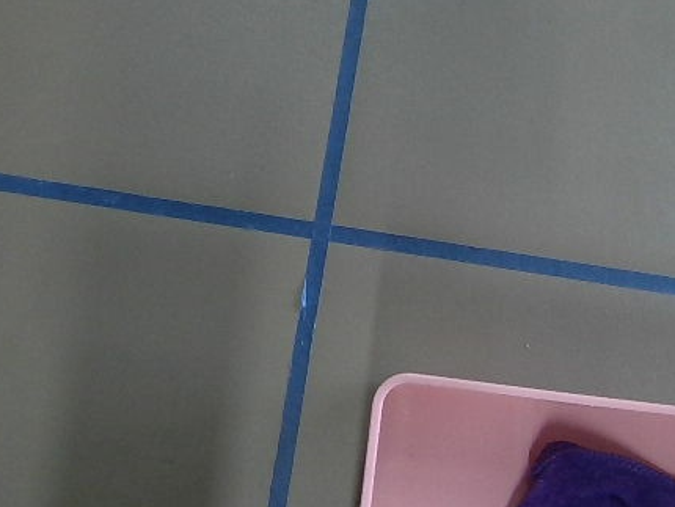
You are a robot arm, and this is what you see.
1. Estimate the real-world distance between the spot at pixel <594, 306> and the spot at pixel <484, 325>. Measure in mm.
Looks like 65 millimetres.
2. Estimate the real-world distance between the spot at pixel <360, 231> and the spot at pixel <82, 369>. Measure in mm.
Looks like 173 millimetres.
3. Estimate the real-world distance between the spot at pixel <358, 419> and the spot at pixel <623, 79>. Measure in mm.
Looks like 255 millimetres.
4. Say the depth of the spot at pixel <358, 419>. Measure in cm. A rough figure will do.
I'd say 41 centimetres.
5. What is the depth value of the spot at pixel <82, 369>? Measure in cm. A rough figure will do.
Roughly 41 centimetres.
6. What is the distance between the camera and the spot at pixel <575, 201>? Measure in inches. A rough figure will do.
Approximately 17 inches.
